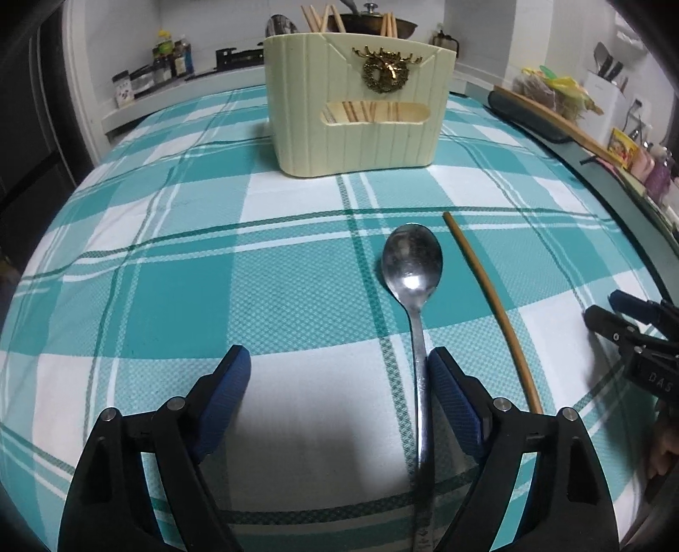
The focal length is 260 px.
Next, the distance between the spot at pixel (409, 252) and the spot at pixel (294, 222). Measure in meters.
Straight line: 0.086 meters.

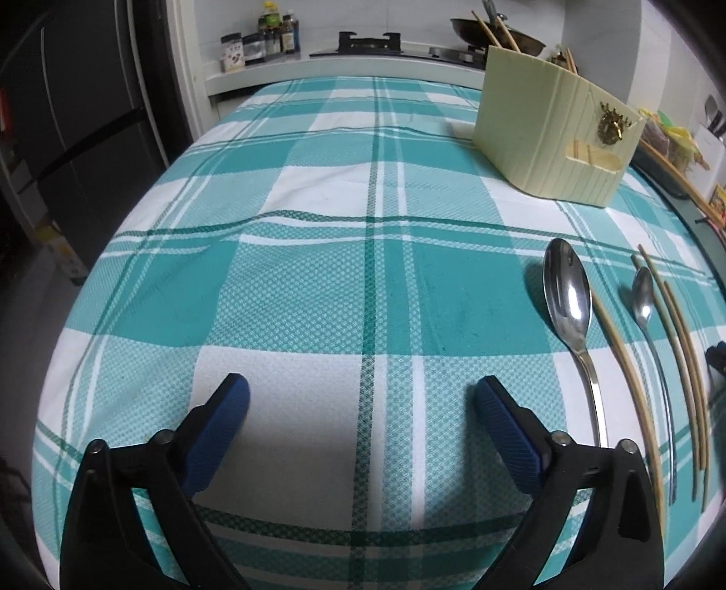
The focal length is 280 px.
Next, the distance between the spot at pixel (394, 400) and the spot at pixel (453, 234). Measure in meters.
Straight line: 0.113 meters.

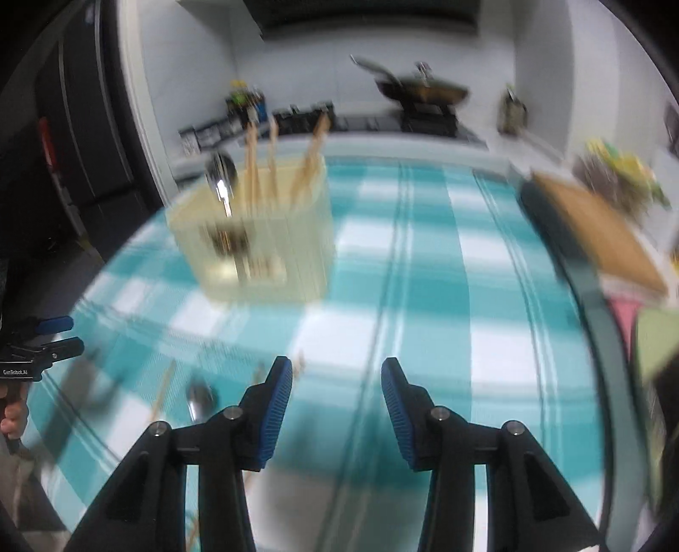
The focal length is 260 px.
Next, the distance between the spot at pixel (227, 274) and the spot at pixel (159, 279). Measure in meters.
Straight line: 0.204 meters.

